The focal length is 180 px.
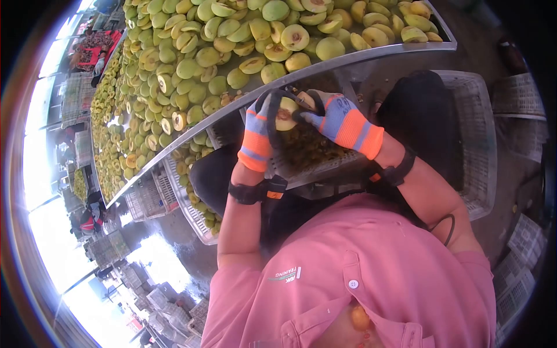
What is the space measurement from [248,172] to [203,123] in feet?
0.765

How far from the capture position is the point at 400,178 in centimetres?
24.0

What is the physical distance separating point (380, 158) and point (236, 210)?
0.263 metres

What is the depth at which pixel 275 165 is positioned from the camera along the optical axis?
0.656 metres

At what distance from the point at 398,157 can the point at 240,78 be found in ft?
1.239

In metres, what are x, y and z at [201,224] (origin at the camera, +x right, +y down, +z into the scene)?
(-0.414, 0.204, 0.824)

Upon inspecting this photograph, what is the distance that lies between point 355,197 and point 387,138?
15.4 cm

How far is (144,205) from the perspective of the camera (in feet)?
3.430

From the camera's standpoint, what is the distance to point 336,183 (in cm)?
78.2

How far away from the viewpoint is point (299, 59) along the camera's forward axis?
305mm

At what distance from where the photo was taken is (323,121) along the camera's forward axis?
0.259 m

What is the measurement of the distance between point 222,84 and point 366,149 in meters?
0.378

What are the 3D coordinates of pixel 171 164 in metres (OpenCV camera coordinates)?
(-0.561, -0.099, 0.771)

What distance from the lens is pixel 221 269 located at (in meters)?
0.286

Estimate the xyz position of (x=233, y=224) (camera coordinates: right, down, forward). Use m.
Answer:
(-0.093, 0.076, 0.326)

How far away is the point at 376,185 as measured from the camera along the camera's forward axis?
1.136 ft

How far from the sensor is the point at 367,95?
0.651 metres
